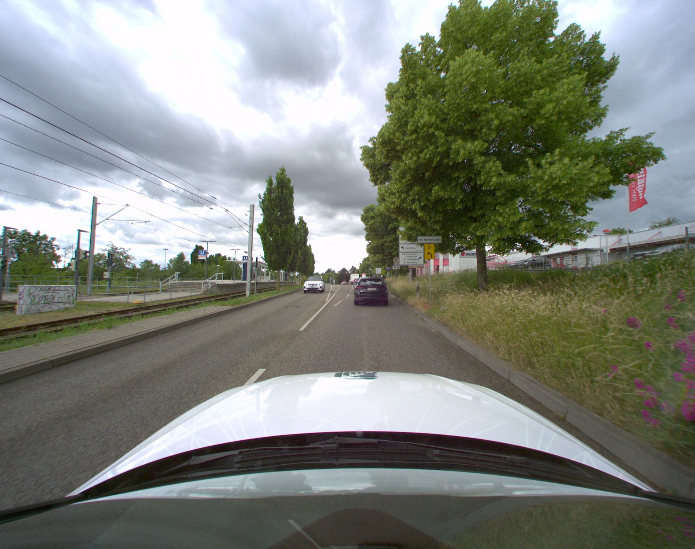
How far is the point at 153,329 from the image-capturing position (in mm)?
6968

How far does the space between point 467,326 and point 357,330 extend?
2.77 m

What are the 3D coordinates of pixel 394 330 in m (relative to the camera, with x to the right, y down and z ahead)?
(1.28, 1.52, 7.16)

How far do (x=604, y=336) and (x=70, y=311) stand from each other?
19.0 meters

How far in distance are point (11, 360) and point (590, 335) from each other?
28.4ft

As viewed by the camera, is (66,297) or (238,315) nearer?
(238,315)

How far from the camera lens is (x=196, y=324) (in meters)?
8.44

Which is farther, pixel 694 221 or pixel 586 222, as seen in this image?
pixel 694 221

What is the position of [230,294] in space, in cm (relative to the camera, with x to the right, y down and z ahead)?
(-1118, 185, 2516)

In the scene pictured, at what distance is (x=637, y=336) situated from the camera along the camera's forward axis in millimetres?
3078

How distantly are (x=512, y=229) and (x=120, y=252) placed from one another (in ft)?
253

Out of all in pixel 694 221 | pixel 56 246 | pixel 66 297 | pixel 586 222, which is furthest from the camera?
pixel 56 246

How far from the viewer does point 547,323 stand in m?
3.81

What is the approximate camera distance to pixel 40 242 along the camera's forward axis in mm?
59745

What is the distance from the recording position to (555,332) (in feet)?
13.6

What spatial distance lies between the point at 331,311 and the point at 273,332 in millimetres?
4194

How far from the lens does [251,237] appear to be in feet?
72.3

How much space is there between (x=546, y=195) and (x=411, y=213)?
4543 mm

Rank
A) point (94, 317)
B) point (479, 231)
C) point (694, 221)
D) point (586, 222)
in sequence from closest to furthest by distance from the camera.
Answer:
point (586, 222) < point (479, 231) < point (94, 317) < point (694, 221)

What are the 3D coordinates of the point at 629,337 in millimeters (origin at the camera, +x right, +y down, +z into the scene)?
(3161, 703, 2879)

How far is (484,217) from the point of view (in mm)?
9531

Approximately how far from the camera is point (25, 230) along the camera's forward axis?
193 feet

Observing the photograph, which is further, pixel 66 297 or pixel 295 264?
pixel 295 264
